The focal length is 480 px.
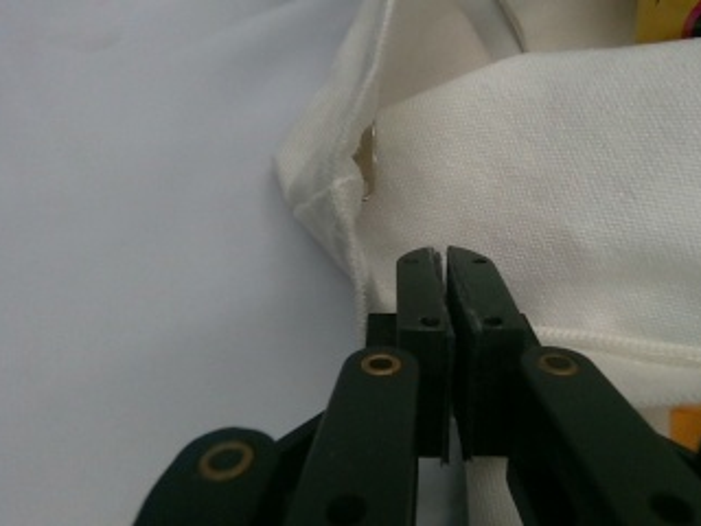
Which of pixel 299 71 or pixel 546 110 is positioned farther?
pixel 299 71

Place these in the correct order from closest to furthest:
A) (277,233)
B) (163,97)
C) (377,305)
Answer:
(377,305) < (277,233) < (163,97)

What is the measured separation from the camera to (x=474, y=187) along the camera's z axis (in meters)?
0.125

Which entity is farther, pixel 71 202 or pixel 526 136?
pixel 71 202

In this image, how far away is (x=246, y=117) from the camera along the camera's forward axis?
6.05 inches

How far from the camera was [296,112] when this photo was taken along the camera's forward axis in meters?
0.153

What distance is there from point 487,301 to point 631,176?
0.186ft

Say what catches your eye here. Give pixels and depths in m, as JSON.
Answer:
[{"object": "cream cloth", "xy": [640, 198], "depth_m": 0.106}]

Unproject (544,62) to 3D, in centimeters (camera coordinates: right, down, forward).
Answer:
(5.5, -5.7, 12.9)

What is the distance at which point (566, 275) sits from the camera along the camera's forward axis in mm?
111

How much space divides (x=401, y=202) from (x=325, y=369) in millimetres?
49

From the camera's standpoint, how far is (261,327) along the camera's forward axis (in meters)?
0.126

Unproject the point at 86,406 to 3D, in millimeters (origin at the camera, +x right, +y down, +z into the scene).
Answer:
(-63, 35, 120)

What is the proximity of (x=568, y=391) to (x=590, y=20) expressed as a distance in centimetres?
15.1

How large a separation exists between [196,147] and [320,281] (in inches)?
2.36

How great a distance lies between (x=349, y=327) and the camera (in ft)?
0.405

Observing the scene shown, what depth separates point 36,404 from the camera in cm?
12.1

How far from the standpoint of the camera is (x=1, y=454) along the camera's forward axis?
0.381 feet
